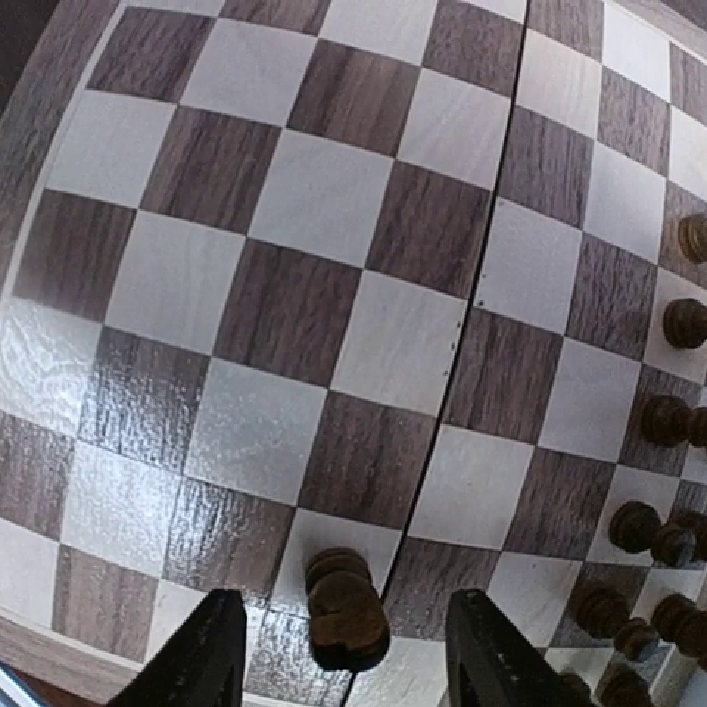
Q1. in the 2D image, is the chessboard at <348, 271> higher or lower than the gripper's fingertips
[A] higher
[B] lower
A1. A

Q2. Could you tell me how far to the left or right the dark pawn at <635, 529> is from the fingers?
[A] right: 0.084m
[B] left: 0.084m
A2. A

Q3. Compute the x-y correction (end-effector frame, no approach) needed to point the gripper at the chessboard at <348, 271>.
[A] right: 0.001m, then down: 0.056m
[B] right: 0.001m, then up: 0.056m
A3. B

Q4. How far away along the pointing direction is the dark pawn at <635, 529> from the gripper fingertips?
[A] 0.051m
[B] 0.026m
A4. B

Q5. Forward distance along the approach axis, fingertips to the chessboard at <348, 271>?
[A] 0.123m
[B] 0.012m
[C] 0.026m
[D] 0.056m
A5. D

